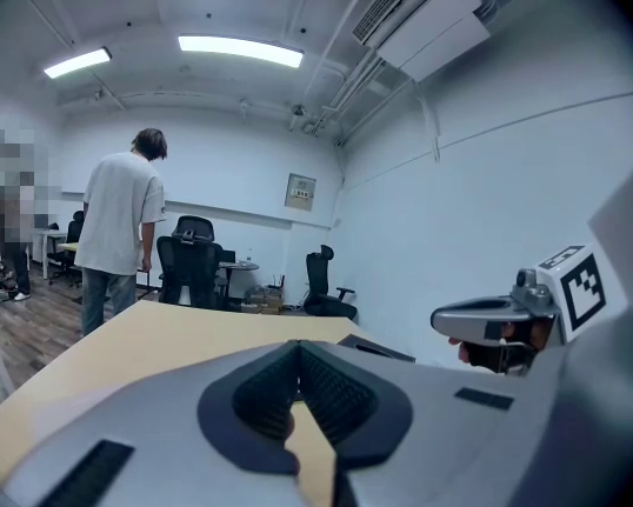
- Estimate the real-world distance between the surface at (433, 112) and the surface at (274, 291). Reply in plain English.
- I get 2.95 metres.
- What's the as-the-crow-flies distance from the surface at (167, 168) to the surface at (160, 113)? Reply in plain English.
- About 1.08 metres apart.
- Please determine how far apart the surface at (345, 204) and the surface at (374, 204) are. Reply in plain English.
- Approximately 0.70 metres.
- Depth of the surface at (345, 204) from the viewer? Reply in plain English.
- Maybe 2.75 metres.
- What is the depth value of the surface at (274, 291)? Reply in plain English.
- It's 2.59 metres away.
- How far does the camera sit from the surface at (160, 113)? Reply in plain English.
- Roughly 1.77 metres from the viewpoint.
